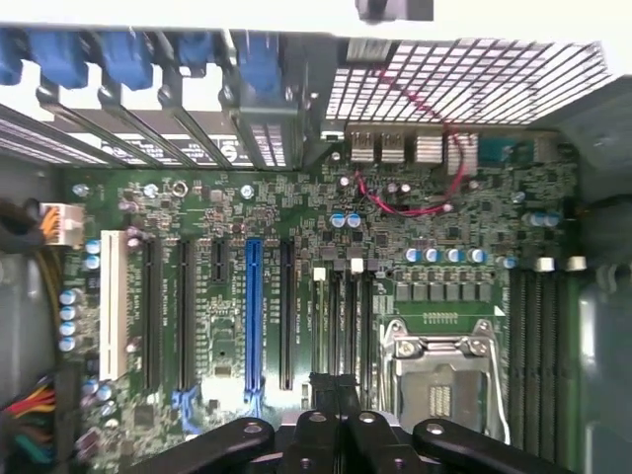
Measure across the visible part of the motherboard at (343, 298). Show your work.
True size: about 27.5 cm
Opposite edges: (64, 319), (509, 286)
Size in the image = sqrt((509 - 64)^2 + (319 - 286)^2) = 446 px
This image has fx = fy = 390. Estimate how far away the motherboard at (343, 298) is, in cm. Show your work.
Depth = focal length * true size / size in the image = 390 * 27.5 / 446 = 24.0 cm
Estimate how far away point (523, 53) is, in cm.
13.1
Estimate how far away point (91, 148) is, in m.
0.191
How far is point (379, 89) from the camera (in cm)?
16.6
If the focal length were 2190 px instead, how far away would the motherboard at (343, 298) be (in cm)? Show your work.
Depth = focal length * true size / size in the image = 2190 * 27.5 / 446 = 135.0 cm
